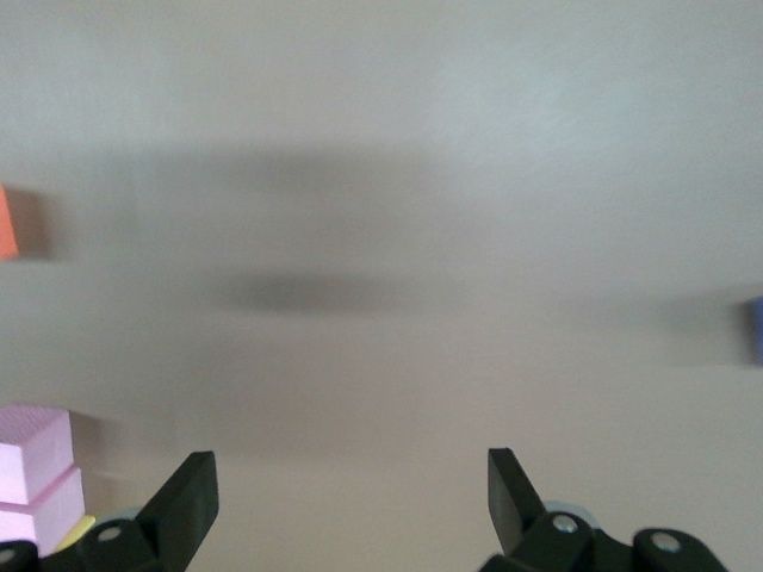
Image vertical correction to aim the gripper at the orange block @ (8, 249): Up
the orange block @ (8, 249) ahead of fingertips along the gripper's axis: 24.0 cm
the pink block @ (36, 434) z distance from camera: 41.7 cm
the pink block @ (36, 434) left/right from fingers: 30.5 cm left
the orange block @ (8, 249) L-R distance from jaws: 30.9 cm left
